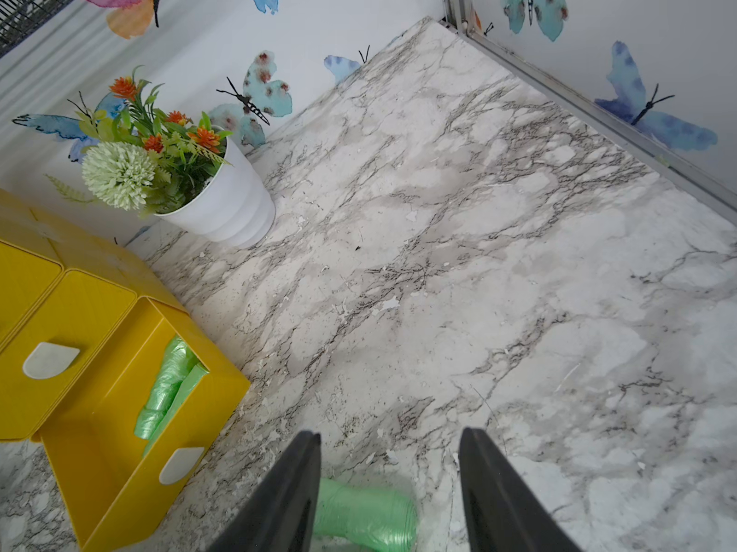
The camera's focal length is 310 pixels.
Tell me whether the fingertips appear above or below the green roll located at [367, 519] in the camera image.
Above
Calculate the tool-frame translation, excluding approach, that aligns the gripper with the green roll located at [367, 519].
Left: 12 millimeters and down: 183 millimeters
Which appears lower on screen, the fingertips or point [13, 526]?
Point [13, 526]
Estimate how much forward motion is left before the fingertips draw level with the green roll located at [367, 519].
~75 millimeters
